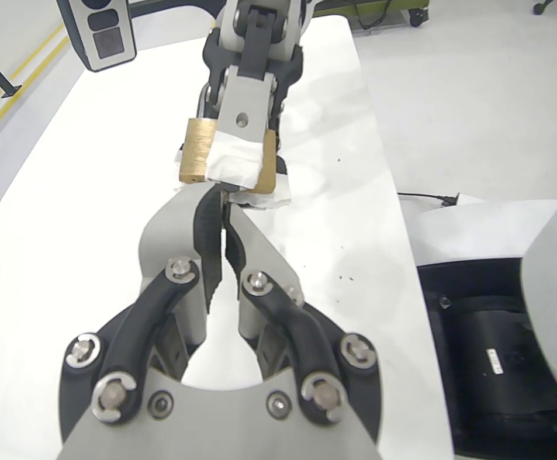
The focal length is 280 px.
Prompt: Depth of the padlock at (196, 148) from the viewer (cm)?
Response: 12.5 cm

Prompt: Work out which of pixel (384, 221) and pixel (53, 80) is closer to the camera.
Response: Pixel (384, 221)

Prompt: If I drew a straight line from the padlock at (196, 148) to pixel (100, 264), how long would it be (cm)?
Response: 26.9 cm

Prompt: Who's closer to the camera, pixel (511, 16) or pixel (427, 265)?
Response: Pixel (427, 265)

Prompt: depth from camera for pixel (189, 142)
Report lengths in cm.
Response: 12.5 cm

